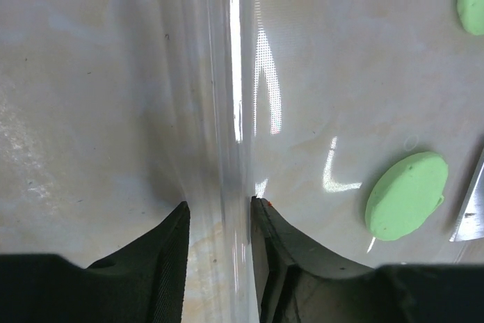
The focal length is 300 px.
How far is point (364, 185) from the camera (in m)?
0.185
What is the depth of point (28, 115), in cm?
11.0
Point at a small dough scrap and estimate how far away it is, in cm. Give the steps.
Pixel: (406, 198)
Edge pixels: (371, 232), (441, 157)
Size in the image = sqrt((441 - 371)^2 + (232 - 157)^2) = 103 px
Physical size ≈ 6.3 cm
Depth = focal length * physical size / size in the image = 300 * 6.3 / 103 = 18.3 cm
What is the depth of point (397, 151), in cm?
17.9
